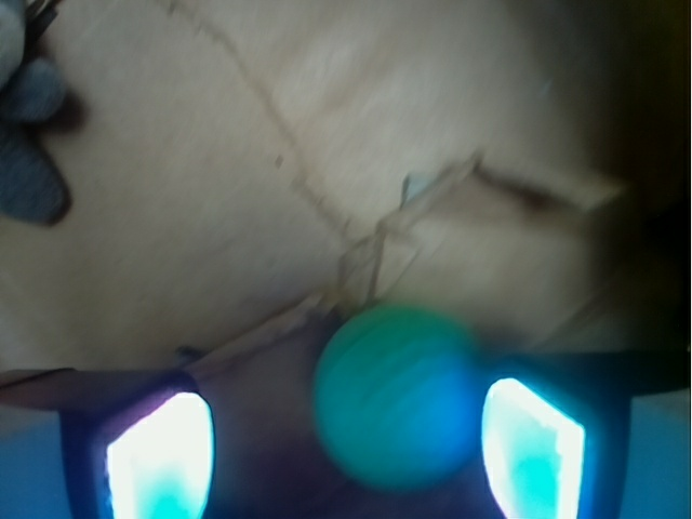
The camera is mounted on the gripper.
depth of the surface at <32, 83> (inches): 2.9
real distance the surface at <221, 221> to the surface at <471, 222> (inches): 2.9
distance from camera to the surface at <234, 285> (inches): 4.2
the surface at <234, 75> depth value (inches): 3.7
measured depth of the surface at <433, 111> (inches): 4.0
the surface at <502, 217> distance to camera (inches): 4.3
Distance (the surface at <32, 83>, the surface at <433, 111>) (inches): 4.0
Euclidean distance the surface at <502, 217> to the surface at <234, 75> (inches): 3.5
